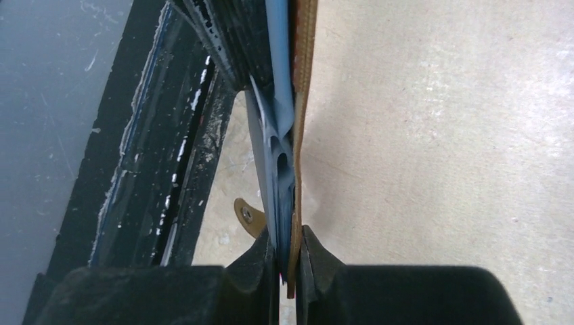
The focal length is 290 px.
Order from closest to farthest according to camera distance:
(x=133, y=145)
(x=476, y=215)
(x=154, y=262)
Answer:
(x=476, y=215) → (x=154, y=262) → (x=133, y=145)

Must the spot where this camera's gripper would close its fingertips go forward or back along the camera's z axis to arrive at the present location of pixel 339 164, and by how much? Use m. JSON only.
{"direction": "forward", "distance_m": 0.056}

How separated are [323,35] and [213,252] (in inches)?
7.38

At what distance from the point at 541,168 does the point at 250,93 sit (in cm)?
17.1

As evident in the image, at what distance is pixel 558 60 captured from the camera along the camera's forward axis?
17.0 cm

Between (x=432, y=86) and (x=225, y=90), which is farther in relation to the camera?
(x=225, y=90)

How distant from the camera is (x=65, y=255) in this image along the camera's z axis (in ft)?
0.88

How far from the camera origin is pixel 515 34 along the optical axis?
0.589ft

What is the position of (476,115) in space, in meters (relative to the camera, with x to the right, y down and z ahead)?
(0.114, -0.031, 0.180)

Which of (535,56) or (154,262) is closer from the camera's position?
(535,56)

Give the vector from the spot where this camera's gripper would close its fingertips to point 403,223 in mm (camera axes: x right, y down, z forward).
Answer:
(72, 10, 36)

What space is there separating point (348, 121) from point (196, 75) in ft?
0.46

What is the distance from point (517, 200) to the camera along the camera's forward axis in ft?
0.54

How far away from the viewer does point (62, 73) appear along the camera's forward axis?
314 millimetres

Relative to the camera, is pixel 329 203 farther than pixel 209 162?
No

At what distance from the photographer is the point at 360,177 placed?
0.650ft

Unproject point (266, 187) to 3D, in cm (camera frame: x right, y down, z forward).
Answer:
(-0.8, 0.7, 9.4)

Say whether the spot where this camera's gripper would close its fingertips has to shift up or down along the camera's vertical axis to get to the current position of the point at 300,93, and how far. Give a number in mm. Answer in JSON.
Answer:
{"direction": "up", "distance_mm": 47}

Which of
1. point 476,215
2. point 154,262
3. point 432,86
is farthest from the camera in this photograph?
point 154,262

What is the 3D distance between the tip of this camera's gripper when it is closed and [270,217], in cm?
5.3

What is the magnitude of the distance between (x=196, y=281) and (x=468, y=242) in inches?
7.15

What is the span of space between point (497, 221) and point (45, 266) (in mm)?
373

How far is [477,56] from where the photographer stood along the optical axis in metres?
0.18

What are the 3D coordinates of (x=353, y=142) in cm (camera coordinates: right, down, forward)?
(4.2, -1.7, 20.4)

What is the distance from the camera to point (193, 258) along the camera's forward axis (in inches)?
9.22

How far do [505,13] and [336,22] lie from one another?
109 millimetres

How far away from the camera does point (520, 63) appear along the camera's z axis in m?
0.18
